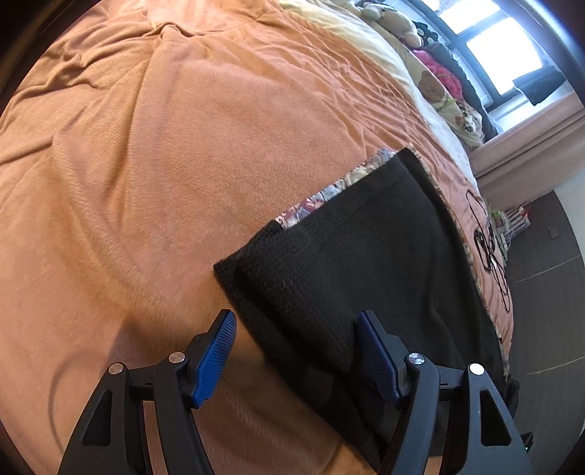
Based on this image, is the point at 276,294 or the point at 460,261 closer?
the point at 276,294

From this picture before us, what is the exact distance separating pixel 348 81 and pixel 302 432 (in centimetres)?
46.8

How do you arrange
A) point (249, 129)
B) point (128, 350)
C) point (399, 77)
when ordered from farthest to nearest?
point (399, 77) → point (249, 129) → point (128, 350)

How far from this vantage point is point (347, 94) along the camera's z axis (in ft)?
0.906

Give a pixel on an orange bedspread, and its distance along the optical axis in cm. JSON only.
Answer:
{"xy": [165, 154], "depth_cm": 10.7}

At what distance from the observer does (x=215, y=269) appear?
108mm

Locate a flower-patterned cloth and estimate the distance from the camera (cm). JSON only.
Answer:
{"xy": [340, 185], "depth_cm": 17.2}

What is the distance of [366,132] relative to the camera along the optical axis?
0.768 feet

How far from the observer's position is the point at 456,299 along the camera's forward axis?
0.701ft

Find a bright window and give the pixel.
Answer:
(501, 48)

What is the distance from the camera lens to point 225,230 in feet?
0.386

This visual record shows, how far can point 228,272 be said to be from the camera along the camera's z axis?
0.109 m

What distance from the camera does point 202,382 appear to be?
0.214 ft

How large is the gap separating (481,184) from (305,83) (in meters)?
1.560

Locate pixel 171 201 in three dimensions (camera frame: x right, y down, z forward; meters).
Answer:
(-0.065, -0.028, 0.105)

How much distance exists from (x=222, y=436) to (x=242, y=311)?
2.77 inches

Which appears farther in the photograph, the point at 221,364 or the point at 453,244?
the point at 453,244

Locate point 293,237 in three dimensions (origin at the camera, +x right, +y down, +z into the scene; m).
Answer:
(-0.001, -0.009, 0.126)

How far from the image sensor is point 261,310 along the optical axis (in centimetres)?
11.1

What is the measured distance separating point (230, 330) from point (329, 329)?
0.050 m
